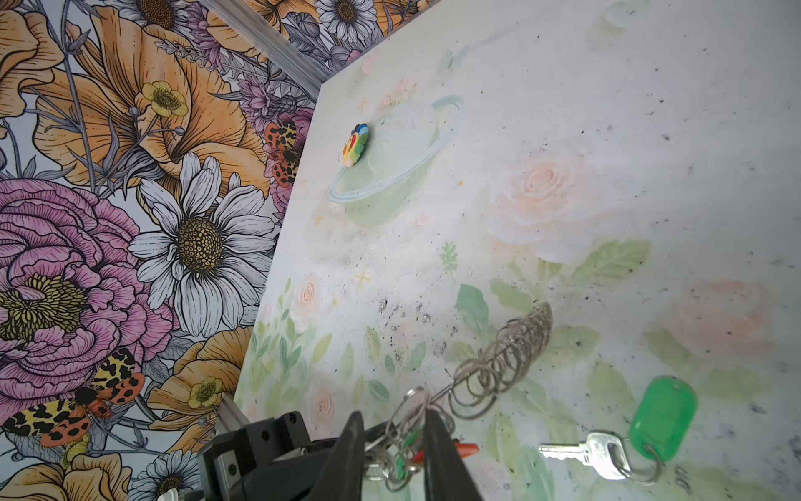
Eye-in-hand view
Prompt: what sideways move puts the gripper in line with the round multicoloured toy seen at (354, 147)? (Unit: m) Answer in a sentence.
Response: Laterally, the round multicoloured toy seen at (354, 147) lies away from the gripper tips by 0.057 m left.

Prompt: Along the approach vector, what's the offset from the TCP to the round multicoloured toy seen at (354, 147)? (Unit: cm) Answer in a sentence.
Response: Looking down the gripper's axis, the fingertips are behind the round multicoloured toy seen at (354, 147) by 44.0 cm.

